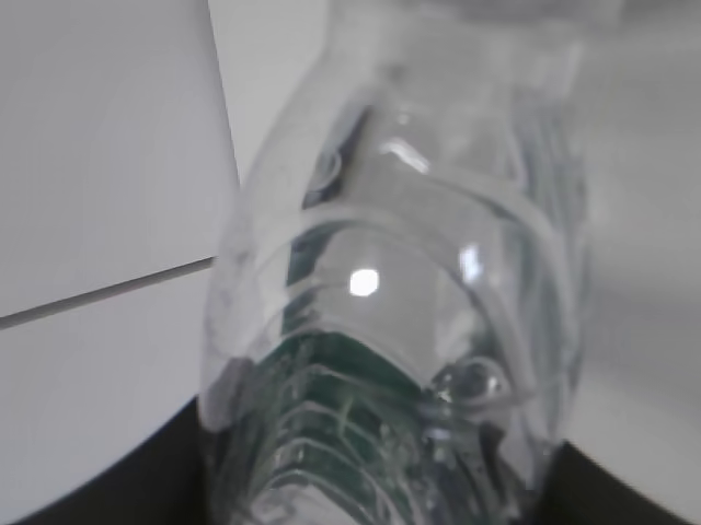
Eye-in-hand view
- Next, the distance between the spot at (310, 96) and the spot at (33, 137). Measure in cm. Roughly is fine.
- 18 cm
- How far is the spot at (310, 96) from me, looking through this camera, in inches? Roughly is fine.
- 13 in
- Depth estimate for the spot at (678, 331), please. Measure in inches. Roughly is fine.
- 8 in
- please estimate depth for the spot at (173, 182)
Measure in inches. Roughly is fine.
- 16 in
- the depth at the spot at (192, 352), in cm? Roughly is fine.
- 43 cm
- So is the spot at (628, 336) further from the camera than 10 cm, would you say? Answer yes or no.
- yes
